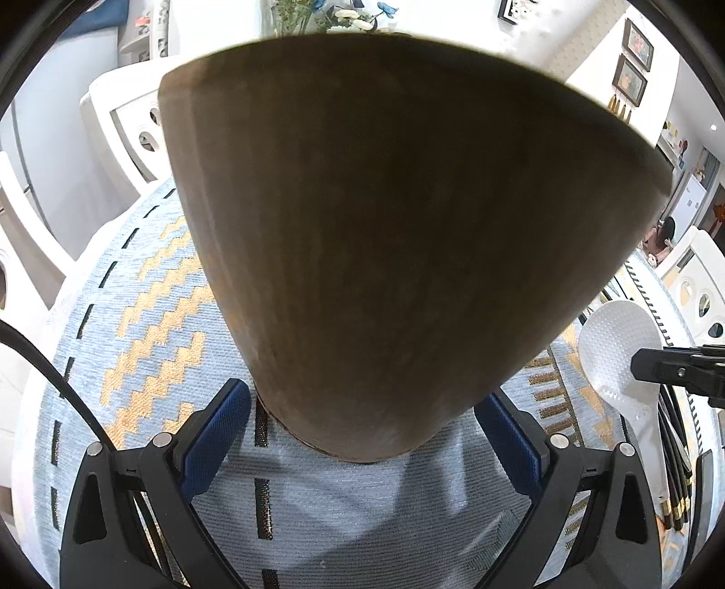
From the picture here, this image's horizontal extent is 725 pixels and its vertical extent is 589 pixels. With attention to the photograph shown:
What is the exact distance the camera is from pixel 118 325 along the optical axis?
13.0 cm

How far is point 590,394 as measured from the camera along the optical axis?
14.6 cm

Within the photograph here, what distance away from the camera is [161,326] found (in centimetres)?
13.6

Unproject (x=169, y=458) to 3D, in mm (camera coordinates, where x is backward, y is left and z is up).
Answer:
(-61, 58, -45)

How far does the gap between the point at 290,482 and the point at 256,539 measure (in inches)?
1.22

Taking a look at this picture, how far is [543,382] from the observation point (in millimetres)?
150

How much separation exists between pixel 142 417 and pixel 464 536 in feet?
0.54

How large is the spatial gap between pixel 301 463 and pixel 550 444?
3.72 inches

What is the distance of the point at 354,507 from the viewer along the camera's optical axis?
0.311 ft

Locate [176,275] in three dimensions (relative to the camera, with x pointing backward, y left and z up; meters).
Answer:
(-0.160, 0.125, 0.021)

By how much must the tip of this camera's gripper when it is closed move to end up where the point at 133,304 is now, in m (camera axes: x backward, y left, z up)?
(-0.010, 0.150, 0.036)

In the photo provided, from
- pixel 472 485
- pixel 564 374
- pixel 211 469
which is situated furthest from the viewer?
pixel 564 374

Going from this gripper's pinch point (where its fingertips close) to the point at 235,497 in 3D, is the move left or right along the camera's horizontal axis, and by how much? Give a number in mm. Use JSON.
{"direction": "left", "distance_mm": 52}

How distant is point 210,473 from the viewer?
7.4 cm

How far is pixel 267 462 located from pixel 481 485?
97 millimetres

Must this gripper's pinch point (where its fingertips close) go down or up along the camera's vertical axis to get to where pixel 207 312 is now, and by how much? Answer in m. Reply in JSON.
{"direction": "up", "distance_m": 0.031}

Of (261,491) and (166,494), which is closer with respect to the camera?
(166,494)

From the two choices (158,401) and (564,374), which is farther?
(564,374)

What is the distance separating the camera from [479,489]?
10.3cm

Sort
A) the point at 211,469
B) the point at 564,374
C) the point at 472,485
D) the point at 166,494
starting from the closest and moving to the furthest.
the point at 166,494 → the point at 211,469 → the point at 472,485 → the point at 564,374

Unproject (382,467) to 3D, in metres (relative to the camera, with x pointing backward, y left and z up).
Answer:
(-0.108, -0.009, -0.069)

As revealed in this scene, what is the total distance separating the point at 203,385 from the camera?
12.0 cm

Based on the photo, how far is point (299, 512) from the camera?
9.0cm

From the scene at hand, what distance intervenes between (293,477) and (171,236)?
195mm

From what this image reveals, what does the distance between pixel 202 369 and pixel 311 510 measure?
0.282ft

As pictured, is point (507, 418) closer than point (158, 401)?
Yes

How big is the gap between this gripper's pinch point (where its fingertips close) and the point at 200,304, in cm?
10.5
